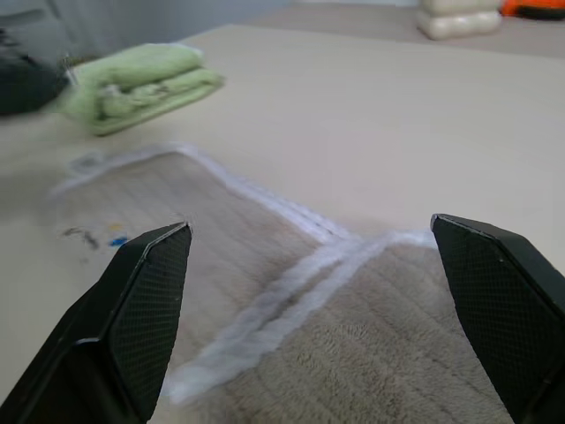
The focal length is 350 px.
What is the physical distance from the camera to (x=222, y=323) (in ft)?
0.508

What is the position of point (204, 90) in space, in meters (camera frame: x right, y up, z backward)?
(-0.088, 0.144, -0.416)

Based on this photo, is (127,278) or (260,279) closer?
(127,278)

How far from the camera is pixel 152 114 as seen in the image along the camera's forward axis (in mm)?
380

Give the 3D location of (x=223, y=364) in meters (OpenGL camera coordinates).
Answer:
(-0.022, -0.061, -0.139)

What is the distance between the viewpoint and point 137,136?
35.0 cm

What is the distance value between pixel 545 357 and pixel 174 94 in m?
0.403

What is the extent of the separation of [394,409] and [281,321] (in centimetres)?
5.5

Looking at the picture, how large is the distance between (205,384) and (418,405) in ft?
0.253

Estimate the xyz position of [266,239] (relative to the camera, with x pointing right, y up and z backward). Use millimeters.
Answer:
(-7, -16, -195)

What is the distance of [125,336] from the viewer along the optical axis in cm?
6.0

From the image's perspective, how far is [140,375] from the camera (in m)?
0.064

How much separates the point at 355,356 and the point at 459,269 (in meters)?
0.061

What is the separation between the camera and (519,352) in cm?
6.4

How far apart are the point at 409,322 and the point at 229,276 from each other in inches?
3.40

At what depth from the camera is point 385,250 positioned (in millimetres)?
173

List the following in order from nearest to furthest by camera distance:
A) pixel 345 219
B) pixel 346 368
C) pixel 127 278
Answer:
pixel 127 278, pixel 346 368, pixel 345 219

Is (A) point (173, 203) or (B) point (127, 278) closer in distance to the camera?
(B) point (127, 278)

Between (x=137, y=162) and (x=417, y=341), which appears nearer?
(x=417, y=341)

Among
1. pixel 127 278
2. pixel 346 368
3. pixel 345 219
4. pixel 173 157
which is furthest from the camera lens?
pixel 173 157

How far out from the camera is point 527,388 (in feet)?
0.201

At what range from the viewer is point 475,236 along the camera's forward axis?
7.9 centimetres
